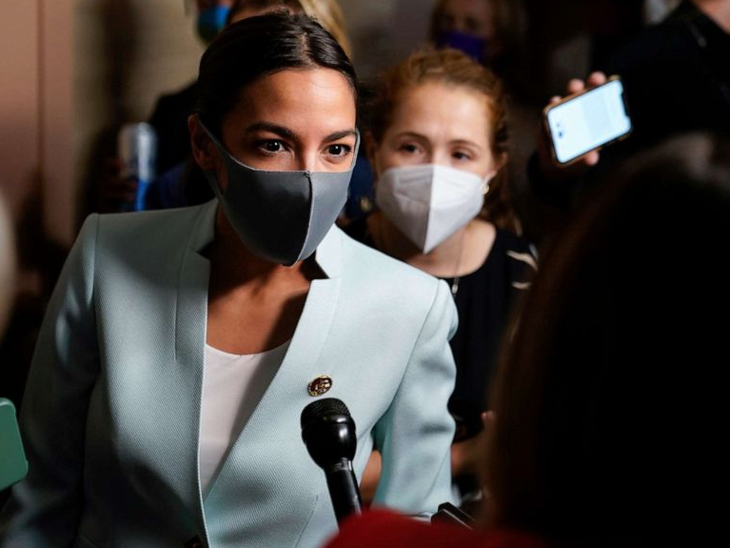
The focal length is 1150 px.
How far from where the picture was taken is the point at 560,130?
2649 millimetres

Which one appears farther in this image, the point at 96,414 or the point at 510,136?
the point at 510,136

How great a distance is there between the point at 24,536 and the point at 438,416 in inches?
27.0

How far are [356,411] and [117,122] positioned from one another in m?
1.50

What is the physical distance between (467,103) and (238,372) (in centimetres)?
99

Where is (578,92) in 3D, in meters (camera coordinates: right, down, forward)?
(0.49, -0.41, 2.67)

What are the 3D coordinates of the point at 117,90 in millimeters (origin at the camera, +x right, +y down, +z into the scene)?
(-645, -479, 2995)

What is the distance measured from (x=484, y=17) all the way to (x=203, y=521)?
2.67m

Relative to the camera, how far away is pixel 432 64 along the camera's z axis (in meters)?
2.60

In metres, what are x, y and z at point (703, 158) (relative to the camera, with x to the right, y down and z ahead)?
(0.25, -0.08, 0.86)

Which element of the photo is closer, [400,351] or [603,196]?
[603,196]

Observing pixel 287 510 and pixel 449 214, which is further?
pixel 449 214

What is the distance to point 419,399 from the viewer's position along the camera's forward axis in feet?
6.11

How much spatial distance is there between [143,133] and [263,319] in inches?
44.0

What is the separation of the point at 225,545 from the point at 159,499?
119 millimetres

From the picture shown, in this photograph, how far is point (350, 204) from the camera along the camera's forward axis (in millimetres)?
2904

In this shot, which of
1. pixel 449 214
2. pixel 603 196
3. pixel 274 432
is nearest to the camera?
pixel 603 196

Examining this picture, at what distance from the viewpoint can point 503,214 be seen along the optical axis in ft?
8.91

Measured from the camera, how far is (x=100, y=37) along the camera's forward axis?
2867mm

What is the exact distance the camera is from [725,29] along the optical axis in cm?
319

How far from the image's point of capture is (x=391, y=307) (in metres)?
1.85

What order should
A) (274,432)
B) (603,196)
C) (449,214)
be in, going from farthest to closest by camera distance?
(449,214), (274,432), (603,196)

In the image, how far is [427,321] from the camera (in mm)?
1875
